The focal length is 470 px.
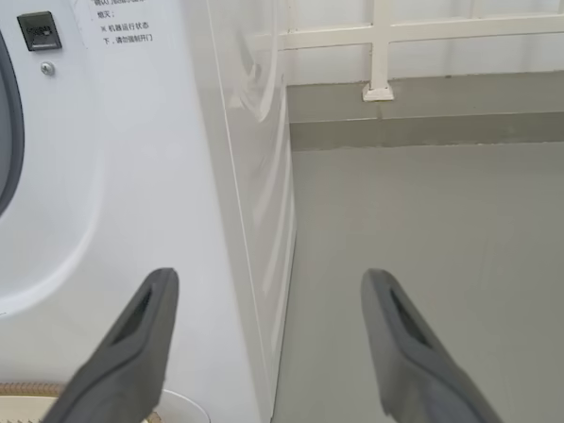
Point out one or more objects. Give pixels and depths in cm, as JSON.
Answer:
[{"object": "white railing", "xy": [549, 18], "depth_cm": 112.8}]

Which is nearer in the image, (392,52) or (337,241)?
(337,241)

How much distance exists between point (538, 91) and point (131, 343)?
1311mm

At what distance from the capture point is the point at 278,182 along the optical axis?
2.074 feet

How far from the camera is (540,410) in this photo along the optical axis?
553 millimetres

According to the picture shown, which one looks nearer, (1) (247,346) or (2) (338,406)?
(1) (247,346)

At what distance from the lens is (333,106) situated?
123.1 cm

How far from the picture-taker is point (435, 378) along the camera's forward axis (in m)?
0.079

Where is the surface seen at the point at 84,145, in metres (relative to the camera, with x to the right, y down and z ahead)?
(-0.141, -0.047, 0.325)

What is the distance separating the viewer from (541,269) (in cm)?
75.9

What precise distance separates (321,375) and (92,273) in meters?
0.368

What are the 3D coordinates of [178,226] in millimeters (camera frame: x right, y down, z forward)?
(-77, 11, 335)

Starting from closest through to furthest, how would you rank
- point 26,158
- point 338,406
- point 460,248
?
point 26,158 → point 338,406 → point 460,248

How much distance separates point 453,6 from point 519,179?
0.467 metres

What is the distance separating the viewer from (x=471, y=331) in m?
0.665

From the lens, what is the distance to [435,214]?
91.1 cm

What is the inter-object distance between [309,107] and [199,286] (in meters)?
0.937

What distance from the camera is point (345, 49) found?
1.274 metres
